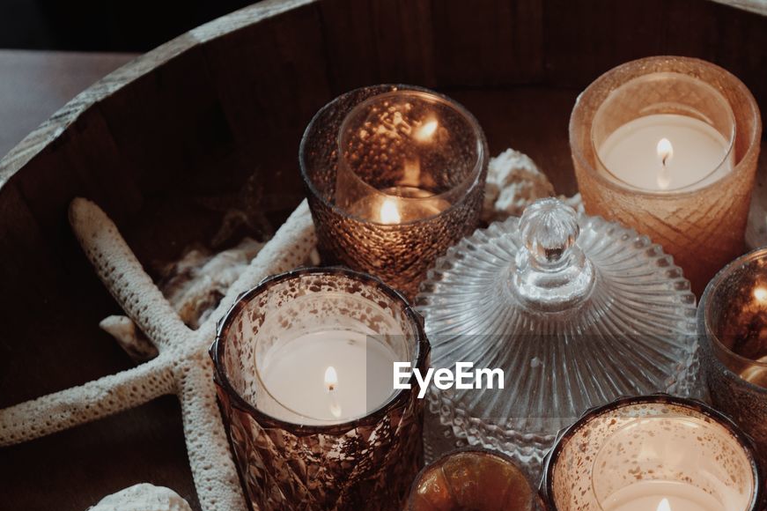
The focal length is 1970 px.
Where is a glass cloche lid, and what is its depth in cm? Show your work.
Position in the image: (554, 325)
Edges: (431, 366), (684, 280)
Apparent span = √((684 - 431)² + (366 - 280)²) = 267 px
Actual span ≈ 10.1 cm
Depth = focal length · actual span / apparent span = 1970 · 10.1 / 267 = 74.5 cm
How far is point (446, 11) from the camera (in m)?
0.88
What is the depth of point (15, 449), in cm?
76.5
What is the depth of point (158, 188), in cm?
85.8
